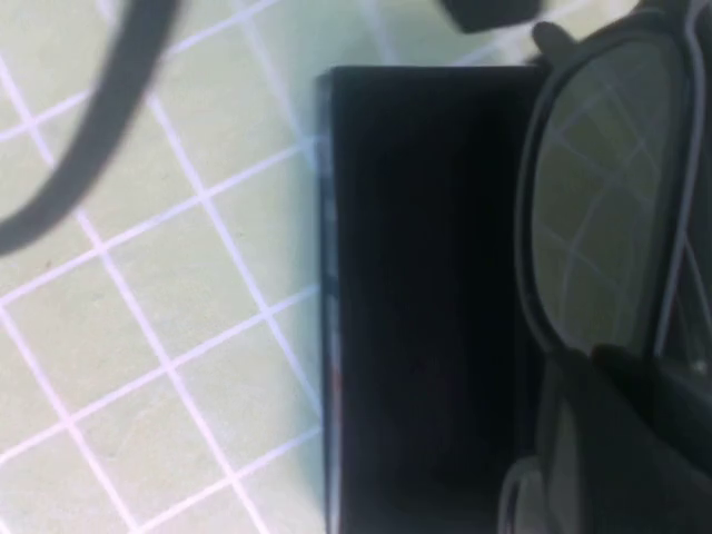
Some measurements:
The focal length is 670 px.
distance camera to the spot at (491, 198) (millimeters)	228
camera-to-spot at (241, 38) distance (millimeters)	231
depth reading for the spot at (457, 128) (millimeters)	225
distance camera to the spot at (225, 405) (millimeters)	245
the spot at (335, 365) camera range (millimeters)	234
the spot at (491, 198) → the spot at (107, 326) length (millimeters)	140
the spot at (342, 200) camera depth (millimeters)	226
